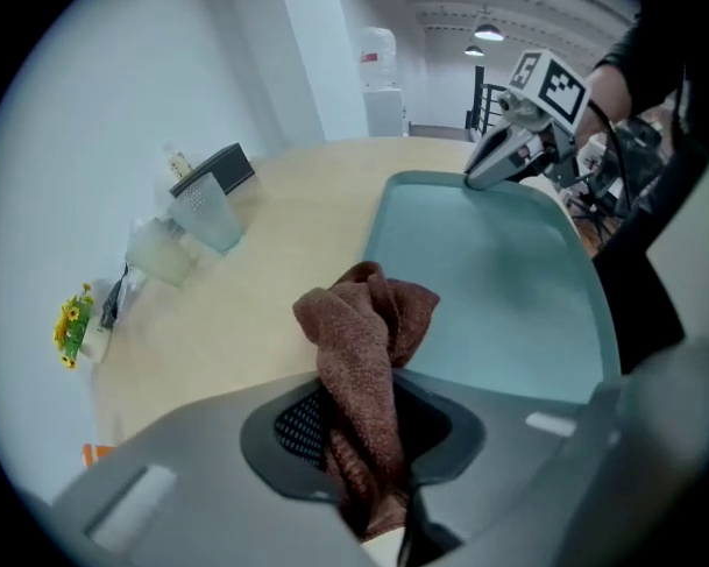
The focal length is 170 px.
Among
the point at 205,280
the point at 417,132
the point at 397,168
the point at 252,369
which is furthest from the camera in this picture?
the point at 417,132

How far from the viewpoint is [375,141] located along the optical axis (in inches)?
14.07

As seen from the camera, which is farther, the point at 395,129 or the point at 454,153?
the point at 395,129

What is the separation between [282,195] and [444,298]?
30.5 centimetres

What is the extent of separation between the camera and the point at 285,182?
1.027 feet

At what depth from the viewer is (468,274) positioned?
134mm

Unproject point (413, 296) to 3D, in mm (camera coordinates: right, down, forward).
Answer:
(41, 9, 116)

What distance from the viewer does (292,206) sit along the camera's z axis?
25.0 cm

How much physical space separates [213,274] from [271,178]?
0.266 metres

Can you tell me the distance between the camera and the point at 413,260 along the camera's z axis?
0.153 m

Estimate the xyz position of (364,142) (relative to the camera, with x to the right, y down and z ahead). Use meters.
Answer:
(0.023, -0.347, 0.363)

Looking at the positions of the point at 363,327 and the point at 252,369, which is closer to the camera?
the point at 363,327

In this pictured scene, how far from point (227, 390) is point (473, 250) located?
0.851 ft

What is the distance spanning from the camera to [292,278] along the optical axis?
0.172 meters

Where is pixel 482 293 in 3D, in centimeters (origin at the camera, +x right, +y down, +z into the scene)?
(10.4, 0.8, 12.2)

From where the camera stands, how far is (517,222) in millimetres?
151

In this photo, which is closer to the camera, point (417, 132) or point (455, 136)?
point (455, 136)

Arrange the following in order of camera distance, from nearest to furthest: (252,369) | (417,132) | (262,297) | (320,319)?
(320,319) < (252,369) < (262,297) < (417,132)

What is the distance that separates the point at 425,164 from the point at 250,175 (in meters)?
0.447

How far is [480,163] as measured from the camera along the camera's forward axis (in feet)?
0.556

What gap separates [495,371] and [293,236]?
238mm

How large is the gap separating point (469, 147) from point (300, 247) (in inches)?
16.12

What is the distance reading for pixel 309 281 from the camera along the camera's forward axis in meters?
0.166
